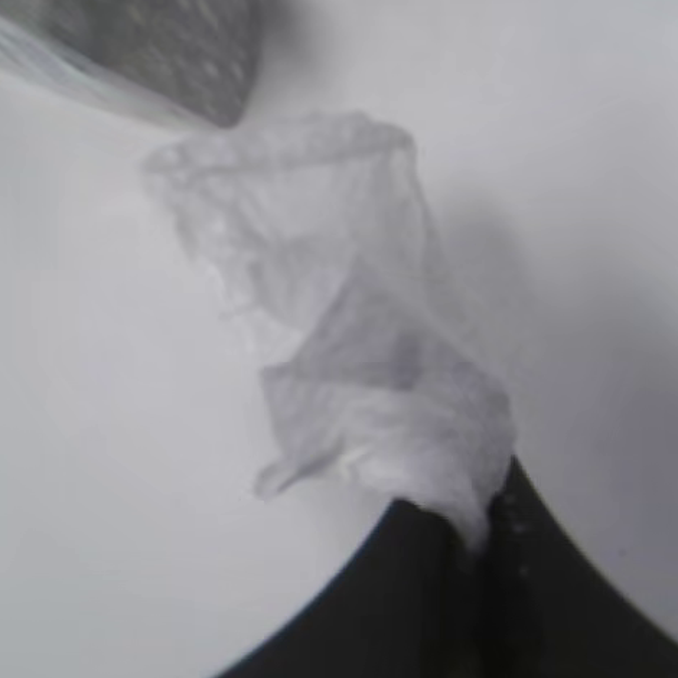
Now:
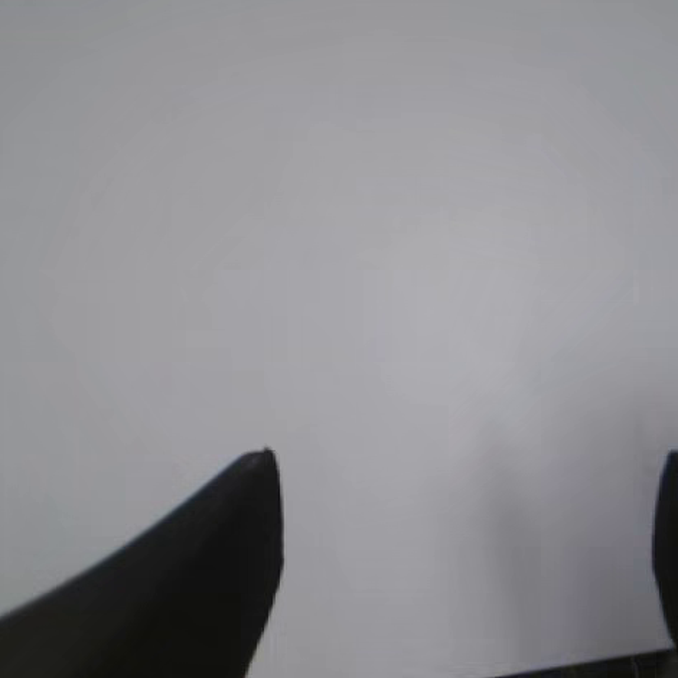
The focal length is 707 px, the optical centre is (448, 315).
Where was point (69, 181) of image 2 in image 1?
out of view
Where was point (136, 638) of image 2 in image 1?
on the gripper
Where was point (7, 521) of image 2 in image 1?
out of view
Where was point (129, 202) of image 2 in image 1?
out of view
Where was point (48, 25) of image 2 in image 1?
out of view
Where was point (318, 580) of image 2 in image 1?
out of view
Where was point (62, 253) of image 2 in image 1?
out of view
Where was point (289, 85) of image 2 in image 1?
out of view
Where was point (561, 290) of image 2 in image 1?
out of view
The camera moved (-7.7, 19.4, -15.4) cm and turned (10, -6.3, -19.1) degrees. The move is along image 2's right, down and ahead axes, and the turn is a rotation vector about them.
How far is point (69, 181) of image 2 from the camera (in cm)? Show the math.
In image 1: out of view, so can't triangulate
Depth by eye ≈ 39.4 cm
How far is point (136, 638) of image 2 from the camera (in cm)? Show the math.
In image 1: it moves with the camera, so can't triangulate
Depth by eye ≈ 7.1 cm
